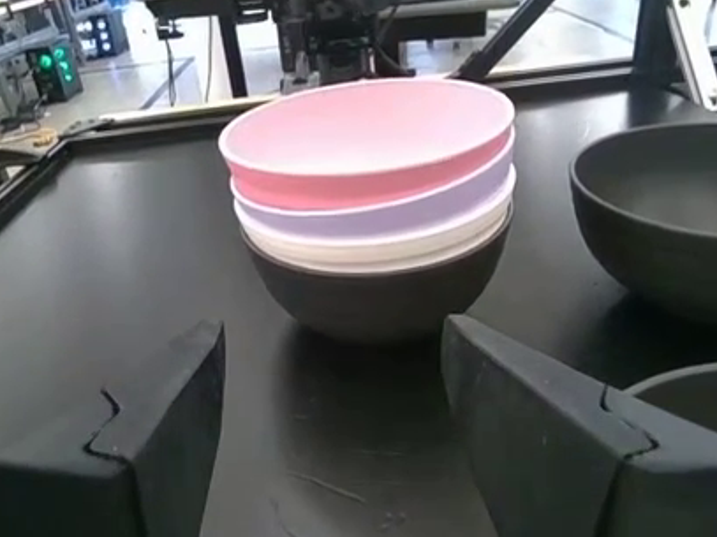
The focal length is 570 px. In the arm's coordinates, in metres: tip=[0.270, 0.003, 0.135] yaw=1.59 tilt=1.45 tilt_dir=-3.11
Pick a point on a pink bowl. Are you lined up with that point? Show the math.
Pink bowl: at (365, 136)
Spot straight below the gripper: below the picture
Gap right in the picture ≈ 0.036 m
Gap up in the picture ≈ 0.267 m
Picture right, in the arm's axes = (cos(yaw), sin(yaw)) = (cos(1.59), sin(1.59)) = (-0.019, 1.000)
Picture up, in the arm's axes = (-sin(yaw), cos(yaw)) = (-1.000, -0.019)
Move = gap right · picture right + gap up · picture up = 0.036 · (-0.019, 1.000) + 0.267 · (-1.000, -0.019) = (-0.268, 0.031) m
Goal = tip + move = (0.270, 0.003) + (-0.268, 0.031) = (0.002, 0.034) m
Length of the move = √((-0.268)² + 0.031²) = 0.270 m
Lined up (within 0.02 m)? 0.270 ≥ 0.02, so no
